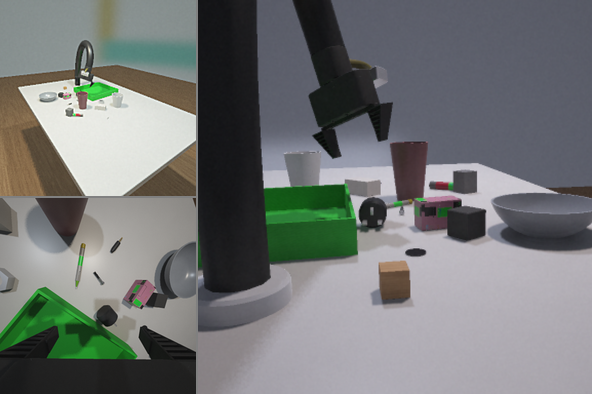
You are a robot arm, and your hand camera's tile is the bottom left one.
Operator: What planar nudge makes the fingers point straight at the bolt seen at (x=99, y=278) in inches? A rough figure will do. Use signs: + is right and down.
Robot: 0, -2
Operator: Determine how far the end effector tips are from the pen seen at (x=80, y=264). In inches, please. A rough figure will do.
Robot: 6
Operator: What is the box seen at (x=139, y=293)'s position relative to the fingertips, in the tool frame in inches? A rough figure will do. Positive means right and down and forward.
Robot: 4, -1, 4
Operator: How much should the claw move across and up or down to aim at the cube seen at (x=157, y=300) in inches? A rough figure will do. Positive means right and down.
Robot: 6, 0
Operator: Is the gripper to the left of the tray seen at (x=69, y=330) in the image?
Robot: Nope
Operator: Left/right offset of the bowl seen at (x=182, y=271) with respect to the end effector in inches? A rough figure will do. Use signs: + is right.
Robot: 10
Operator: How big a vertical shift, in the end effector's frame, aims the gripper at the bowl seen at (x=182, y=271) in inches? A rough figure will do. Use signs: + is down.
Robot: -3
